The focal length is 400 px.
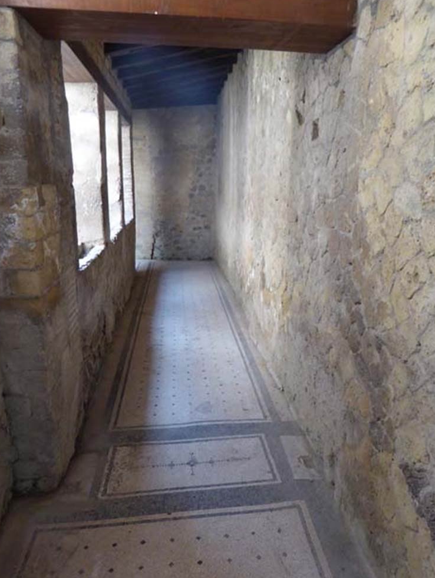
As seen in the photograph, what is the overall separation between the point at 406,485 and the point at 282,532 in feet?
2.24

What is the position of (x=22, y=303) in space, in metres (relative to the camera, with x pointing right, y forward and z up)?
(-0.84, 1.75, -0.06)

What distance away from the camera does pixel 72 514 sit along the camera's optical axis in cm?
185

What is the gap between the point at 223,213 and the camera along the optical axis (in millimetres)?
6485

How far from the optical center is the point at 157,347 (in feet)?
12.1

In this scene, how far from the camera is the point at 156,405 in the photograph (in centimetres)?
275

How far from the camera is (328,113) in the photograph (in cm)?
196

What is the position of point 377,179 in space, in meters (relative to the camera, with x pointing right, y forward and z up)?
(0.58, 1.48, 0.40)

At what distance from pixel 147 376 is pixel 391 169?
236 centimetres

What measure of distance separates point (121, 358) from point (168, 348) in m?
0.44

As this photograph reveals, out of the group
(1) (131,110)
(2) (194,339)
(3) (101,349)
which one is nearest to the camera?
(3) (101,349)

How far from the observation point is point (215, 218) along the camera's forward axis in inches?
301

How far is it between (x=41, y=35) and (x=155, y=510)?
7.27ft

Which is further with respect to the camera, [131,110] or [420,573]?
[131,110]

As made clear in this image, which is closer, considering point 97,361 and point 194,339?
point 97,361

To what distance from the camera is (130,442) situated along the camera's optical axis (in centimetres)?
237

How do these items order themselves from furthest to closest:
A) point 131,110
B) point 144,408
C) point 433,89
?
point 131,110 > point 144,408 > point 433,89

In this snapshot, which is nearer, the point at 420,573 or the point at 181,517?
the point at 420,573

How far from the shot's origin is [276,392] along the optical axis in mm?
2904

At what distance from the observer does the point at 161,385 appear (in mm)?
3010

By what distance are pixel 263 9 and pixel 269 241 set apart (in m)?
1.95

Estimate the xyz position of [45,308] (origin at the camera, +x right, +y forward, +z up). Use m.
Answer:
(-0.77, 1.80, -0.09)

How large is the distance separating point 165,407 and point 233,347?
114 cm
